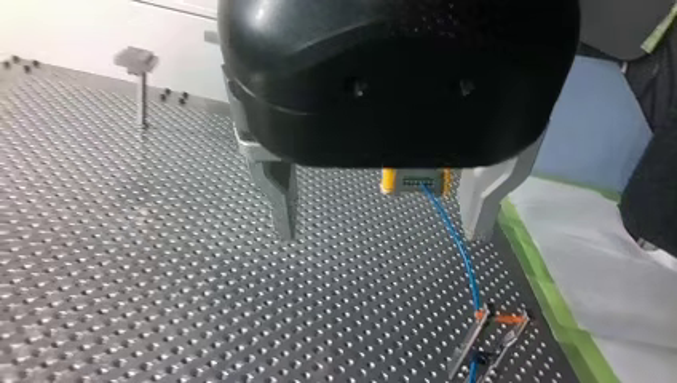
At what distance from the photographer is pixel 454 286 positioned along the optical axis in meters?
0.579

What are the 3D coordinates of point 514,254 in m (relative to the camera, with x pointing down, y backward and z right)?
(0.067, -0.677, 0.238)

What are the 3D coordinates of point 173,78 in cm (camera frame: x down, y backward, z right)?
(-25.0, -95.4, -33.5)

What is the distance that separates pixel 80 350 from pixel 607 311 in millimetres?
596

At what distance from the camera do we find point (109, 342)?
0.399m

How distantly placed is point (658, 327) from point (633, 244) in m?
0.272

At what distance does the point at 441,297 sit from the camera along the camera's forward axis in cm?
55.5

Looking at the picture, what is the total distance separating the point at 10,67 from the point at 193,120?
30.0 centimetres

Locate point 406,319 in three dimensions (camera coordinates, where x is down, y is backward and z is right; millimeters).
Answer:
(119, -510, 65)

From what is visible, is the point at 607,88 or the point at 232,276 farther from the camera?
the point at 607,88

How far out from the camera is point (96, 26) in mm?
884

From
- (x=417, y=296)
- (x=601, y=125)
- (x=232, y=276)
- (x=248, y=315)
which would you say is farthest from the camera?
(x=601, y=125)

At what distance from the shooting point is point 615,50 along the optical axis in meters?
1.275

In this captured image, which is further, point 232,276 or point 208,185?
point 208,185

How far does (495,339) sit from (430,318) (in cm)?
7.2

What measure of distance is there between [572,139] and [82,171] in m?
1.011

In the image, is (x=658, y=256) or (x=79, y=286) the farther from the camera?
(x=658, y=256)

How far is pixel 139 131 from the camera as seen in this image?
70.6cm

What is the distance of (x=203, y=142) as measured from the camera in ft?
2.385

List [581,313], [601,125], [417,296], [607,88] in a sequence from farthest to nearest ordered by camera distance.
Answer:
[607,88] → [601,125] → [581,313] → [417,296]

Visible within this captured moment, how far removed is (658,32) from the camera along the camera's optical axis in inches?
47.14

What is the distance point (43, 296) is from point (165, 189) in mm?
209

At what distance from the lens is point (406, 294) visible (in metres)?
0.545
